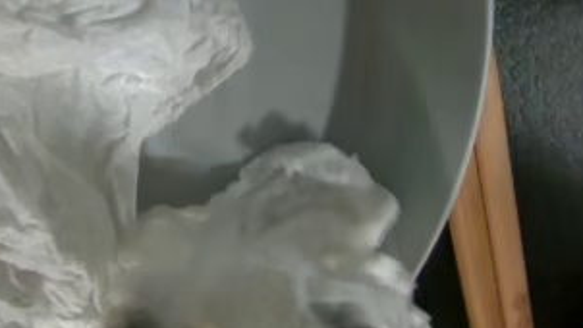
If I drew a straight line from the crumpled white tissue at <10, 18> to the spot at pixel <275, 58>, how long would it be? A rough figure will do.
47 millimeters
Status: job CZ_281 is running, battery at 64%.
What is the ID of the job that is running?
The running job is CZ_281.
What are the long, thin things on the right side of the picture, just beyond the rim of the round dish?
They are two light brown sticks that look like wooden chopsticks.
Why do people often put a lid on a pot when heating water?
A lid keeps the heat in, so the water boils sooner.
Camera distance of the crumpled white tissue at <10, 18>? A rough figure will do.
88 millimeters
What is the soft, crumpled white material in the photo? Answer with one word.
Tissue
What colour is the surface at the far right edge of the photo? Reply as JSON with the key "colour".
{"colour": "black"}
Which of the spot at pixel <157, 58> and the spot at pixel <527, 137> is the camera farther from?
The spot at pixel <527, 137>
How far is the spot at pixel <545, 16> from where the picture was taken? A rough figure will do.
130 millimeters
